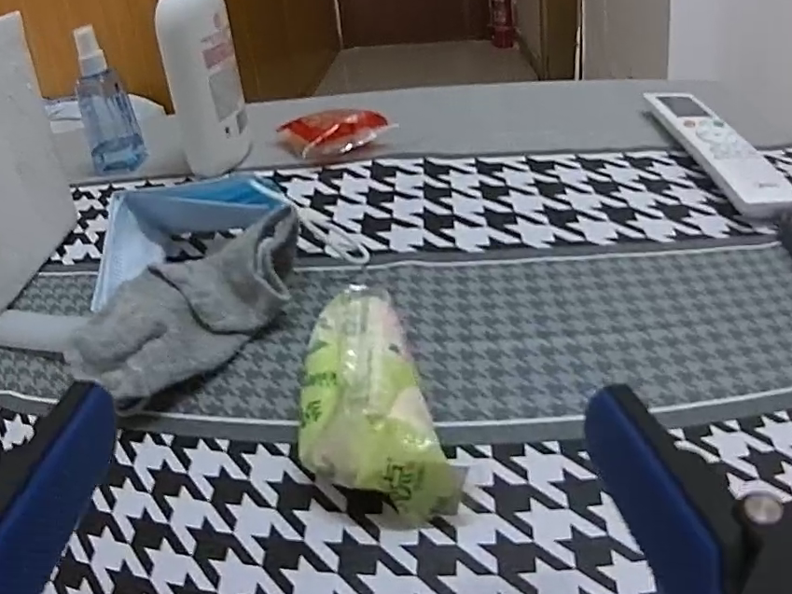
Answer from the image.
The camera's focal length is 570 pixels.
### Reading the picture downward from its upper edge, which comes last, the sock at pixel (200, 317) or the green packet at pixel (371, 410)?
the green packet

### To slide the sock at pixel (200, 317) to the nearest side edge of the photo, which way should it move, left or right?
left

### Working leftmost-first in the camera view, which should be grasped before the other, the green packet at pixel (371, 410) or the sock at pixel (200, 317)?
the sock

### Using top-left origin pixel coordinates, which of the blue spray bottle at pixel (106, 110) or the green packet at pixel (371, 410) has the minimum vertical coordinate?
the blue spray bottle

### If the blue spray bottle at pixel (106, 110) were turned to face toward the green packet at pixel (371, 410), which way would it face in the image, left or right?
right

